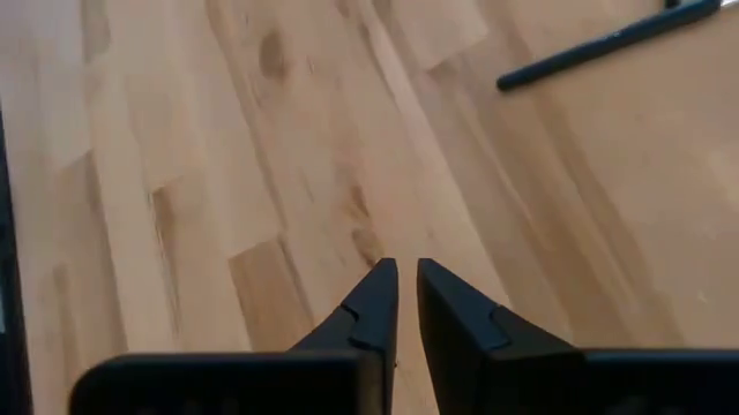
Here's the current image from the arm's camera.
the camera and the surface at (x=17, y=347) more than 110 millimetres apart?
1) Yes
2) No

1

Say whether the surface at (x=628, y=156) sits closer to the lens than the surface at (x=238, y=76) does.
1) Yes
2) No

1

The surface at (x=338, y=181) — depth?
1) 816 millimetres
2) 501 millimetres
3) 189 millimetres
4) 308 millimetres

3

